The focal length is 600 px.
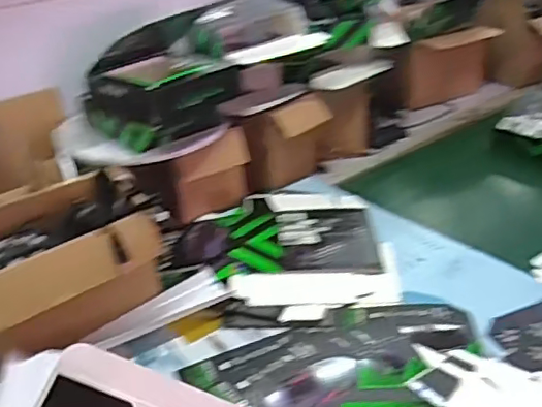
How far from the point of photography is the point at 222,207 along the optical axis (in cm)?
110.4

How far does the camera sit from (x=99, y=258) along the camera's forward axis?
0.747 metres

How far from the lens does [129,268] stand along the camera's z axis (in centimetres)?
76.9

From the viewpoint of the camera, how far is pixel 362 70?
124.1 centimetres

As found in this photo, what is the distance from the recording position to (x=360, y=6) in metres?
1.246

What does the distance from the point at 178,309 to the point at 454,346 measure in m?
0.378

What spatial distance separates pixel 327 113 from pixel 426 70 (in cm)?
38.9

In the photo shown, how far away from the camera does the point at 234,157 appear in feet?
3.473

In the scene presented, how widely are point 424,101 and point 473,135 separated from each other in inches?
7.12

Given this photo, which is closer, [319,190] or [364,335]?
[364,335]

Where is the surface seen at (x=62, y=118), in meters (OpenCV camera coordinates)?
(-0.372, -0.149, 1.115)

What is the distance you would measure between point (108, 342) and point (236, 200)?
40.3cm

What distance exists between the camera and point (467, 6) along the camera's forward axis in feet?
4.753

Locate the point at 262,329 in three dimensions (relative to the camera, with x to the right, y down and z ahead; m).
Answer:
(-0.010, 0.173, 0.815)

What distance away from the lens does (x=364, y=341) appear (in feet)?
2.333

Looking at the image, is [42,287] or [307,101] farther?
[307,101]

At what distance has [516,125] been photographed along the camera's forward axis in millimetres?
1252

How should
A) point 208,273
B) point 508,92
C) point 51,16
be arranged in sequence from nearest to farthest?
point 208,273 < point 51,16 < point 508,92

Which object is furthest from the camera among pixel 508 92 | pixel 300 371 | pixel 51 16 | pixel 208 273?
pixel 508 92

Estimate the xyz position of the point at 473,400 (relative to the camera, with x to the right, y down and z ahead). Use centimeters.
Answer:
(20.9, 20.4, 60.2)

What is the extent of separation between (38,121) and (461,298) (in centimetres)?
76.0

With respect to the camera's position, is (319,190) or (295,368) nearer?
(295,368)

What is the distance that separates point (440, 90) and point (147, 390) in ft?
4.408
